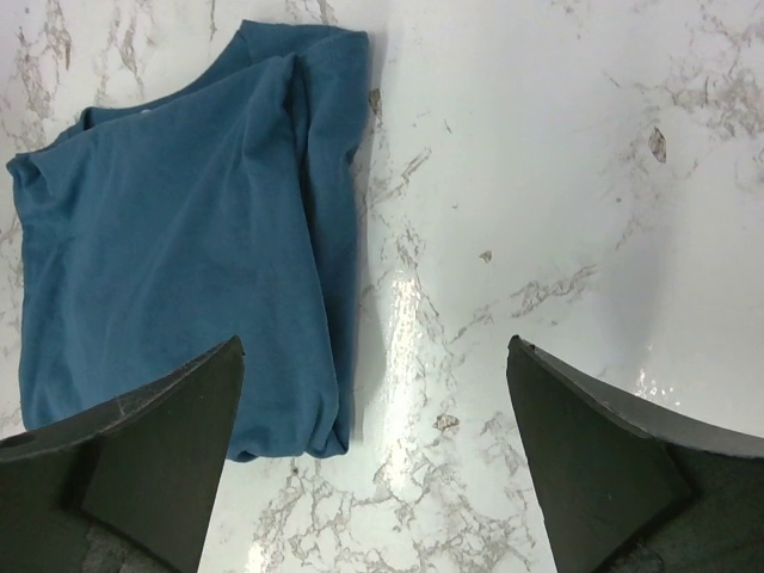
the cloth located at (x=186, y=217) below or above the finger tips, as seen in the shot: above
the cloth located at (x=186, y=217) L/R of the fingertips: left
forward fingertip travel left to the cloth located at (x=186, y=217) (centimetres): 10.7
